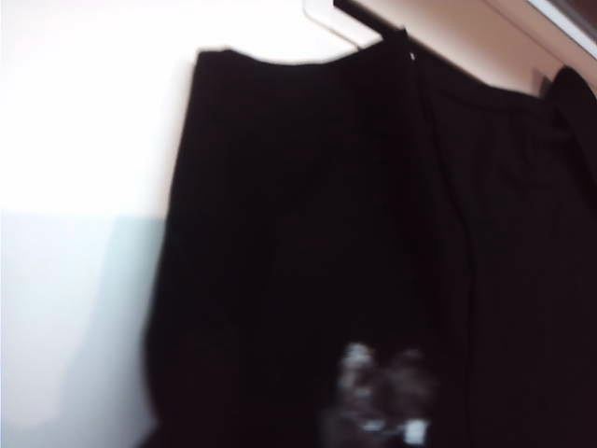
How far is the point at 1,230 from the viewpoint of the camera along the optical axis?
102 millimetres

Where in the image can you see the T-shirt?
(308,243)

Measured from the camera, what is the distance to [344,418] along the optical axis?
11.9 cm
